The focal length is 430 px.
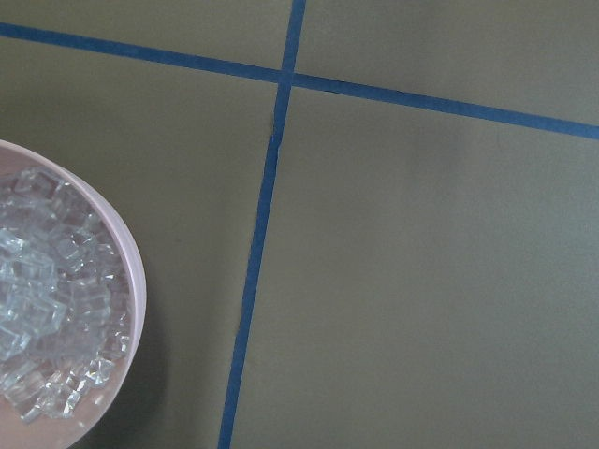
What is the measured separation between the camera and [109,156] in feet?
1.11

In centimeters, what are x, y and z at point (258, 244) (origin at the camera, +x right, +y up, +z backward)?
(-3.3, -1.7, -34.5)

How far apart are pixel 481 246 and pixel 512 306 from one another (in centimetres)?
5.6

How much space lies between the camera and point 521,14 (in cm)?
33.6

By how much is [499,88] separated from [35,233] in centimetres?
35.3

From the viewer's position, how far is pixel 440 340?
35.1 cm

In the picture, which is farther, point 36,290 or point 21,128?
point 21,128

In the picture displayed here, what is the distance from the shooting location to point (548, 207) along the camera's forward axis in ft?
1.13

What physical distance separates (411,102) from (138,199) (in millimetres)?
228

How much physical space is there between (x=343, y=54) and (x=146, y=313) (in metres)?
0.26

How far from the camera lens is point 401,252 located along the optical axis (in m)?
0.35

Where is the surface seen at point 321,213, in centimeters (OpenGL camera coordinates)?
(1.6, 0.7, -34.4)

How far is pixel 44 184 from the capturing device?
0.29 m

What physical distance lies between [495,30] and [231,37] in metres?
0.20

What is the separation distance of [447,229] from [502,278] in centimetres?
6.0

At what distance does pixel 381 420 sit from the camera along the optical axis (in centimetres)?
35.4

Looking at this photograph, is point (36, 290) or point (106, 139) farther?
point (106, 139)

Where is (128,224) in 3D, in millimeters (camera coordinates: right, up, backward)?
(-136, -1, -342)

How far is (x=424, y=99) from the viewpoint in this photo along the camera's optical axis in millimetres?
339

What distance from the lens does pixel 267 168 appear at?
34.1 cm

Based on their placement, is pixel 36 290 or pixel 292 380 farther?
pixel 292 380
